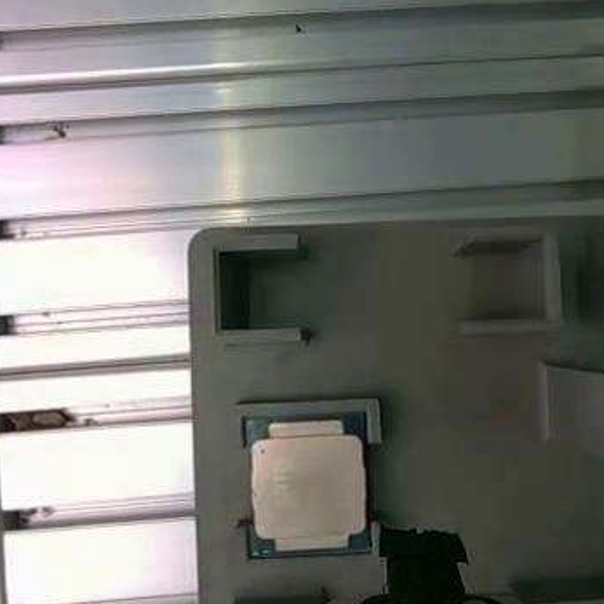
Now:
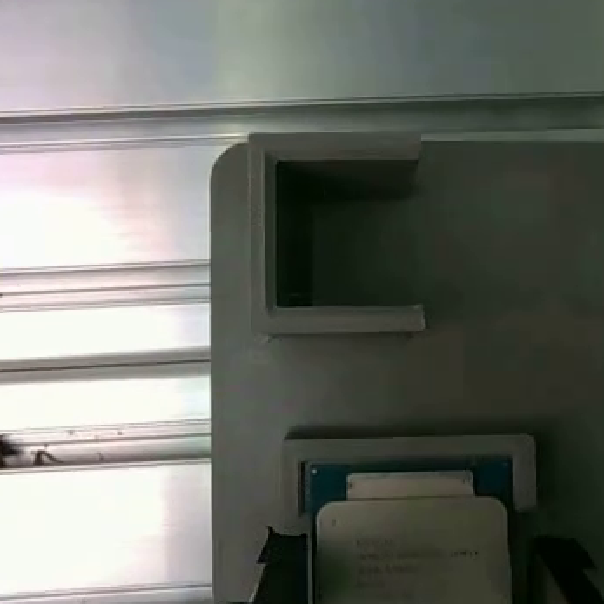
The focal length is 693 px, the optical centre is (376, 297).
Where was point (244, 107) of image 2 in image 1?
[207, 205]
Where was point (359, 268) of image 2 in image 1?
[277, 303]
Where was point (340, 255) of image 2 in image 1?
[266, 295]
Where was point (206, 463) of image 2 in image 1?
[189, 422]
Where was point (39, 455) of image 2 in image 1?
[87, 420]
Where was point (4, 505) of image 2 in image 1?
[68, 450]
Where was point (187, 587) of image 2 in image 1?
[179, 497]
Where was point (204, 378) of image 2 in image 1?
[187, 371]
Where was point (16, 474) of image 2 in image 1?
[74, 431]
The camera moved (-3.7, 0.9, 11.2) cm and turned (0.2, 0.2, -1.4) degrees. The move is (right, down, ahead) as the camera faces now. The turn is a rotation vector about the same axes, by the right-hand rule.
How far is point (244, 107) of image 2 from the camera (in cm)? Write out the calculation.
Match in image 1: (207, 205)
Lens distortion: small
Corrected for the turn = (207, 205) rotated by (-0.2, -0.2, 1.4) degrees = (207, 203)
Parallax in y = 203 - 107 = 96 px
Pixels from centre = 203 - 297 = -94 px
Depth = (focal length * move down - pixels from centre * move ahead) / parallax = (693 * 0.9 - (-94) * 11.2) / 96 = (623.7 - (-1052.8)) / 96 = 1676.5 / 96 = 17.5 cm
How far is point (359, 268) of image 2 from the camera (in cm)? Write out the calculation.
Match in image 1: (277, 303)
Lens distortion: small
Corrected for the turn = (277, 303) rotated by (-0.2, -0.2, 1.4) degrees = (274, 303)
Parallax in x = 274 - 359 = -85 px
Pixels from centre = 274 - 376 = -102 px
Depth = (focal length * move right - pixels from centre * move ahead) / parallax = (693 * (-3.7) - (-102) * 11.2) / (-85) = (-2564.1 - (-1142.4)) / (-85) = -1421.7 / (-85) = 16.7 cm
